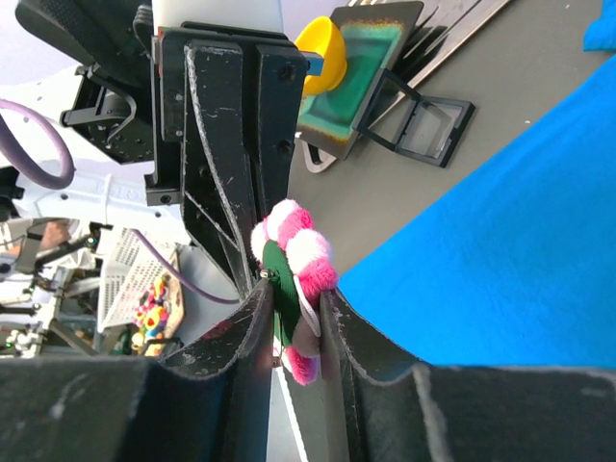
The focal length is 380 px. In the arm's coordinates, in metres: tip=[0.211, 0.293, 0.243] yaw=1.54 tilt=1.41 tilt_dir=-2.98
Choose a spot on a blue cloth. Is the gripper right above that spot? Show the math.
Blue cloth: pixel (499, 276)
Where the gripper would land: (530, 346)
Offset right in the picture ~ -0.011 m
Offset up in the picture ~ 0.059 m
Picture right, in the arm's axes = (cos(yaw), sin(yaw)) = (cos(1.54), sin(1.54)) = (0.031, 1.000)
Picture up, in the arm's axes = (-sin(yaw), cos(yaw)) = (-1.000, 0.031)
Move = offset right * picture right + offset up * picture up = -0.011 * (0.031, 1.000) + 0.059 * (-1.000, 0.031) = (-0.059, -0.009) m
Goal = tip + move = (0.211, 0.293) + (-0.059, -0.009) = (0.152, 0.284) m
Length of the move = sqrt((-0.059)**2 + (-0.009)**2) = 0.060 m
Lined up (within 0.02 m)? 0.060 >= 0.02, so no
